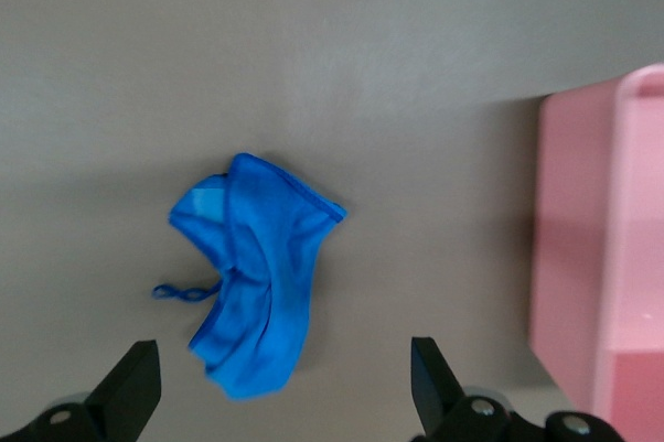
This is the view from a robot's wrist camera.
Input: Between the pink bin located at (599, 249) and the image centre, which has the smaller pixel x-coordinate, the centre or the object?
Output: the centre
Input: Is a small rightward camera yaw a good way to centre the pink bin located at (599, 249)?
Output: yes
